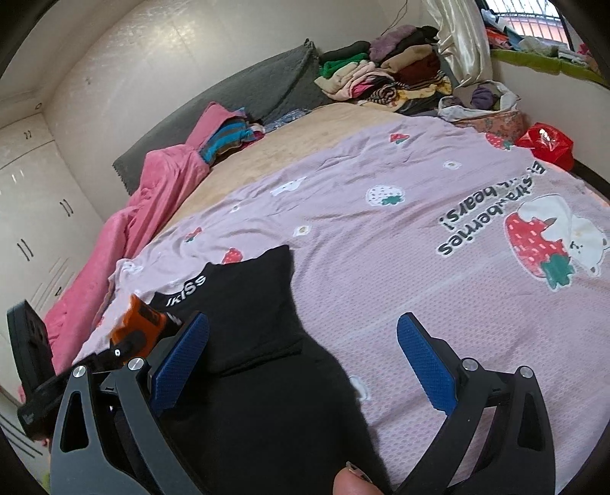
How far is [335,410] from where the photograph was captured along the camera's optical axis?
0.143 m

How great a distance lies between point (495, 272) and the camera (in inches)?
6.86

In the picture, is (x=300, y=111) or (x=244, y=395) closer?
(x=244, y=395)

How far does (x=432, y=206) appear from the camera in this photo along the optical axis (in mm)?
273

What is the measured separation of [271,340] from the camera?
233 mm

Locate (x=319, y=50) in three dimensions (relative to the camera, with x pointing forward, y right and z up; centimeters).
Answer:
(149.1, 14.6, 175.8)

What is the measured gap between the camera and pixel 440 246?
23.2 centimetres

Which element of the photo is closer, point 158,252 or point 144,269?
point 144,269

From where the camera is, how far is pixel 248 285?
1.013ft

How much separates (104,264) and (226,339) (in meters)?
0.743

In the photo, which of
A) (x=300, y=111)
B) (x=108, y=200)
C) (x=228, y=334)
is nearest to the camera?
(x=228, y=334)

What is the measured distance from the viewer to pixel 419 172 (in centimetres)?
36.3

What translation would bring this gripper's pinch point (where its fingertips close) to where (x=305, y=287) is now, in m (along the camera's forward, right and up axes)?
(0.153, 0.002, -0.009)

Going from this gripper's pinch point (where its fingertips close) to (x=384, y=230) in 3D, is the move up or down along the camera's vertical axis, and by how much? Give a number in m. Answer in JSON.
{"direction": "up", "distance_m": 0.062}

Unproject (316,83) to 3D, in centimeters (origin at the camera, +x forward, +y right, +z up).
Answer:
(156.0, 10.8, 136.2)

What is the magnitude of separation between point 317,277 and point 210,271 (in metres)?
0.199

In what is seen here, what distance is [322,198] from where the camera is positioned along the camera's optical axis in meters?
0.427

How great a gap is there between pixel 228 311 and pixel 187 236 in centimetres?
41.5

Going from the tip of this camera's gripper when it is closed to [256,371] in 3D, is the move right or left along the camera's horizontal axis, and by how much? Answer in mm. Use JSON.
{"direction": "left", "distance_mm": 49}

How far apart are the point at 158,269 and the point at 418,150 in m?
0.670

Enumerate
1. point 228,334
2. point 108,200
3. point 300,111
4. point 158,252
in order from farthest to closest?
point 108,200
point 300,111
point 158,252
point 228,334

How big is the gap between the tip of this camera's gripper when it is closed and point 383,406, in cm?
10.5

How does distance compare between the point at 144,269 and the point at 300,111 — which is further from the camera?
the point at 300,111

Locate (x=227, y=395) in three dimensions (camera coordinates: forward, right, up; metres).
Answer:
(0.201, -0.079, -0.152)

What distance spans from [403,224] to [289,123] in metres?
1.498

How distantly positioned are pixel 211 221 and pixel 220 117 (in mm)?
1269

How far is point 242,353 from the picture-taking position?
9.27 inches
